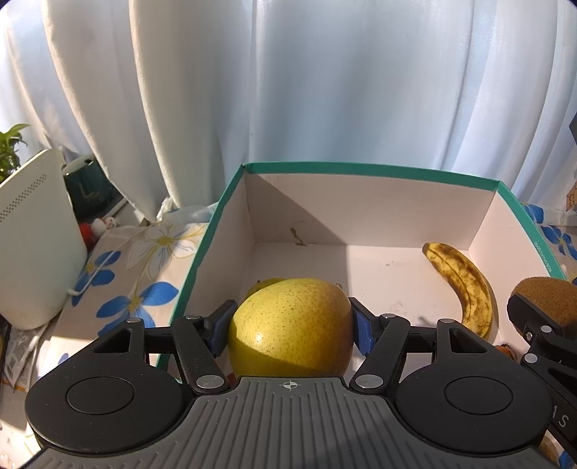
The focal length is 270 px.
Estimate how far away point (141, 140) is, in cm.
35.9
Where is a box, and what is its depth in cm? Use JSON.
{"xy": [353, 225], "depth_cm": 29.5}
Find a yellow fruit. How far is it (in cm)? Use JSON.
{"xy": [293, 329], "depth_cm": 9.9}
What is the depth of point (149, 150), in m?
0.371
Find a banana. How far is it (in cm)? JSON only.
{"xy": [461, 274], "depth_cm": 23.6}
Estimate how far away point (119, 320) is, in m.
0.248
